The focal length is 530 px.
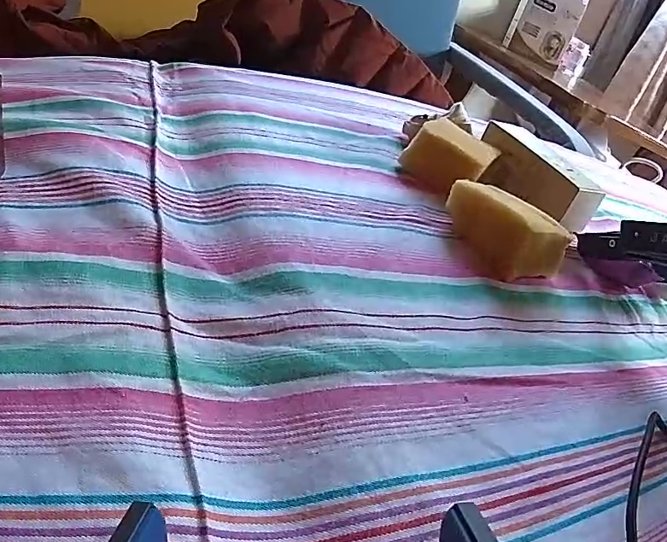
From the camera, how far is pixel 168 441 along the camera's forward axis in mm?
146

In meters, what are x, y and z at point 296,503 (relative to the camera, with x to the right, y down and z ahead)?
(-0.010, 0.068, 0.143)

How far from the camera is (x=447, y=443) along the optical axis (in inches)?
6.96

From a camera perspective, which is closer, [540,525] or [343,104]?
[540,525]

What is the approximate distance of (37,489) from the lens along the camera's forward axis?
0.119m

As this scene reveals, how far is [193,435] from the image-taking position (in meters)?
0.150

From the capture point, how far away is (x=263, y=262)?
23.1cm

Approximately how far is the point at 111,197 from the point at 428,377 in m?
0.165

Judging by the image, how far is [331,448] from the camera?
6.35 inches

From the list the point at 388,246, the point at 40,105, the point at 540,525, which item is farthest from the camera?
the point at 40,105

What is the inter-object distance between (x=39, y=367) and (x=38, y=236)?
76 millimetres

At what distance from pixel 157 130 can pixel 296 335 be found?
190mm

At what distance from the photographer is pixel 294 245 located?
0.247 meters

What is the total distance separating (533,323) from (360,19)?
0.517 m

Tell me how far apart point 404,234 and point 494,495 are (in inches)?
6.38

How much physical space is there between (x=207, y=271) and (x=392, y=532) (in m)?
0.130

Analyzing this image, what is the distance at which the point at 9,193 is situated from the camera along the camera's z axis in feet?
0.732

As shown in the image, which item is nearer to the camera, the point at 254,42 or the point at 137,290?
the point at 137,290

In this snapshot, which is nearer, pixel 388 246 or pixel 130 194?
pixel 130 194

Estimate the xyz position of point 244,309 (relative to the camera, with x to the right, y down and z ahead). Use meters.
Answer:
(-0.035, 0.015, 0.204)

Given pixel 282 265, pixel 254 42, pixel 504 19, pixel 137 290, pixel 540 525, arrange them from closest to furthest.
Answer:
pixel 540 525
pixel 137 290
pixel 282 265
pixel 254 42
pixel 504 19

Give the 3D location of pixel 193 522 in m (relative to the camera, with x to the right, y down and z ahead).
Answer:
(-0.038, 0.068, 0.127)

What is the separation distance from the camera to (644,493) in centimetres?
18.9
